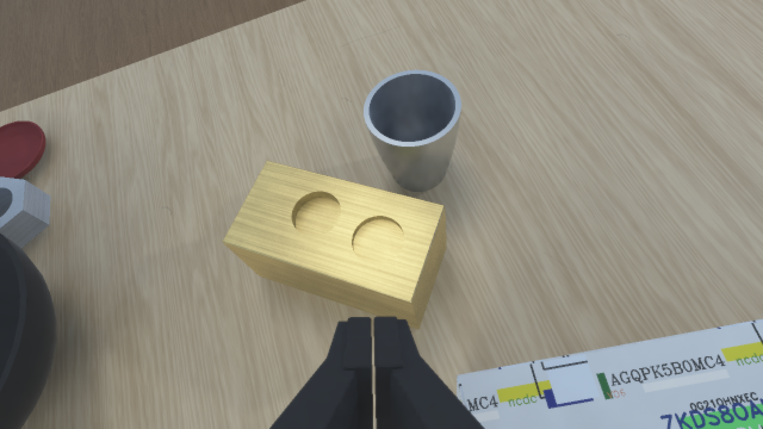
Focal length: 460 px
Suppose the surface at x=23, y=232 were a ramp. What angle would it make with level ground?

90°

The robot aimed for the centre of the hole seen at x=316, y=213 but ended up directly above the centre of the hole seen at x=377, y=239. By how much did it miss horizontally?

3.2 cm

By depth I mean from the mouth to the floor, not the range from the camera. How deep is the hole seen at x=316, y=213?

0.6 cm

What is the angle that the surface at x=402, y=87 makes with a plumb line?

4°

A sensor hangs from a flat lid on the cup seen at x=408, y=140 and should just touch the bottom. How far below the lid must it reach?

5.2 cm

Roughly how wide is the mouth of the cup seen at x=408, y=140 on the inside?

4.1 cm

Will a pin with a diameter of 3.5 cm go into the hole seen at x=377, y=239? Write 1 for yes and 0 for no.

0

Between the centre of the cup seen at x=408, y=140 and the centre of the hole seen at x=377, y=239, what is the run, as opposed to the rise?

6.7 cm

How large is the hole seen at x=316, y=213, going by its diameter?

2.3 cm

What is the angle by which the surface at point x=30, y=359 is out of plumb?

11°

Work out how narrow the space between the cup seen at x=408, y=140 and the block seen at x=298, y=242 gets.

2.0 cm

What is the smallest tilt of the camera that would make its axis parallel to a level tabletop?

61°

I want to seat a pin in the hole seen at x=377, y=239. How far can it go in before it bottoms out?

0.4 cm

